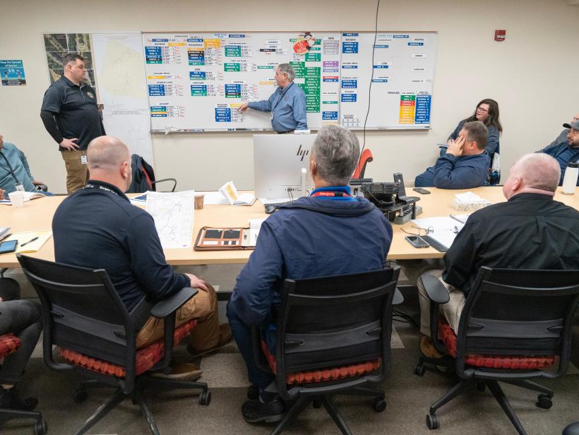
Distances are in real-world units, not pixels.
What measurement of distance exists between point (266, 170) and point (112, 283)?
1296 millimetres

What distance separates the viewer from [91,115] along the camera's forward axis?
4197mm

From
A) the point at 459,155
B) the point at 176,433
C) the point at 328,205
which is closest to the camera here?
the point at 328,205

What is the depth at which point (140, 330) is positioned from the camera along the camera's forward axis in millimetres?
1696

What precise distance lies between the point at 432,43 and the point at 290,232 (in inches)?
160

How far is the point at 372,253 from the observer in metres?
1.50

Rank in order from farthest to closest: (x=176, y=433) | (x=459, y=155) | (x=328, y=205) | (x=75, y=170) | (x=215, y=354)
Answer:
(x=75, y=170), (x=459, y=155), (x=215, y=354), (x=176, y=433), (x=328, y=205)

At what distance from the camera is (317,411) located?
77.4 inches

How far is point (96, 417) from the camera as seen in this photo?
173cm

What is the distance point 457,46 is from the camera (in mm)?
4674

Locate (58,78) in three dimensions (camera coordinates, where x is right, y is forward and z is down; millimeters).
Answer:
(-2499, 4529, -1499)

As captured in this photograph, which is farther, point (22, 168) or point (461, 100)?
point (461, 100)

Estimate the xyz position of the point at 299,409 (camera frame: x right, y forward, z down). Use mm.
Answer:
(43, 1784, 816)

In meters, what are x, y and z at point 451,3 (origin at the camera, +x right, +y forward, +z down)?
(1.74, 4.52, -2.31)

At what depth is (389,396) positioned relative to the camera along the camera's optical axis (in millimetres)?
2058

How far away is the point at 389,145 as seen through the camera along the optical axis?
5.00 m

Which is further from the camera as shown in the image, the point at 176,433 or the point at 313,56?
the point at 313,56

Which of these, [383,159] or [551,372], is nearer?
[551,372]

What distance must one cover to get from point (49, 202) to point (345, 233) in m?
2.27

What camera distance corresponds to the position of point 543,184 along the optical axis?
5.66 feet

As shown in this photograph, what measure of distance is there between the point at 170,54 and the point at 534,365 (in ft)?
14.2

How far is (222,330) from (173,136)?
2.98 metres

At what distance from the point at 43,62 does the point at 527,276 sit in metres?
4.94
